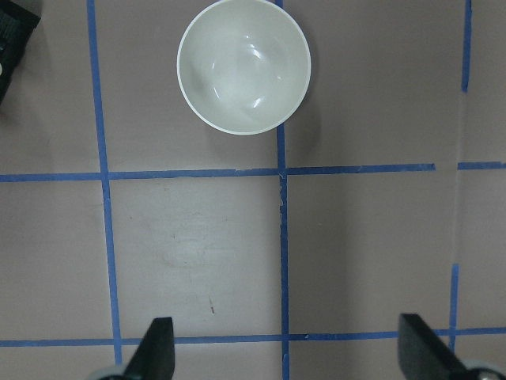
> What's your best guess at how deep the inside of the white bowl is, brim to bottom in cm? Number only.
4.5
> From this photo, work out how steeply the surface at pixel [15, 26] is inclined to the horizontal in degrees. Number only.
31
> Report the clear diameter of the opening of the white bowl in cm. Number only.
15.2
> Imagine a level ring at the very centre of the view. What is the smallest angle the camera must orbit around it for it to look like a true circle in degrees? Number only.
8
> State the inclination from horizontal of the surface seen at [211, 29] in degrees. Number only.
54
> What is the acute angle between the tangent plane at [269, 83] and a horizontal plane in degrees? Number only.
8
